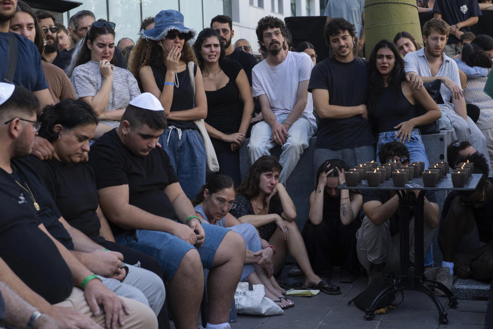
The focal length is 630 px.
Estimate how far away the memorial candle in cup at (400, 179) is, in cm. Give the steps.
Edges: (400, 169), (400, 187)
Actual span ~ 12.3 cm
Span in the image = 187 - 169 = 18 px
Depth = focal length * actual span / span in the image = 630 * 12.3 / 18 = 430.5 cm
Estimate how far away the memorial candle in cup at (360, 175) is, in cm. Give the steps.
Edges: (354, 167), (361, 182)
Actual span ~ 12.0 cm
Span in the image = sqrt((361 - 354)**2 + (182 - 167)**2) = 17 px
Depth = focal length * actual span / span in the image = 630 * 12.0 / 17 = 444.7 cm
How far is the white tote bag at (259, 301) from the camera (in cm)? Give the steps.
Edges: (235, 306), (283, 311)
Actual span ~ 37.3 cm
Span in the image = sqrt((283 - 235)**2 + (311 - 306)**2) = 48 px
Depth = focal length * actual span / span in the image = 630 * 37.3 / 48 = 489.6 cm
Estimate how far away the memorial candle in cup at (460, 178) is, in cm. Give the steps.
Edges: (459, 170), (459, 188)
Actual span ~ 12.0 cm
Span in the image = 188 - 170 = 18 px
Depth = focal length * actual span / span in the image = 630 * 12.0 / 18 = 420.0 cm
